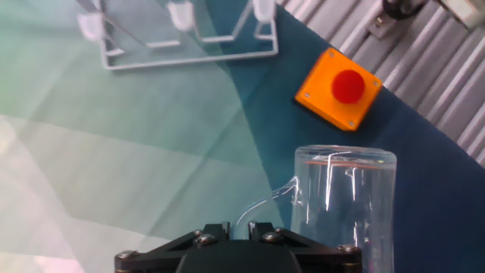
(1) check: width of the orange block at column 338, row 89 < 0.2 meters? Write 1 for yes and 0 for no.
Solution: 1
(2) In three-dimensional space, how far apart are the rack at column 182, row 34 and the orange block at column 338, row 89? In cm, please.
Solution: about 23.4 centimeters
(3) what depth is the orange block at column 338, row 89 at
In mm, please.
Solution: about 441 millimeters
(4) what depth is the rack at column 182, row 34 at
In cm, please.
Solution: about 49.5 centimeters
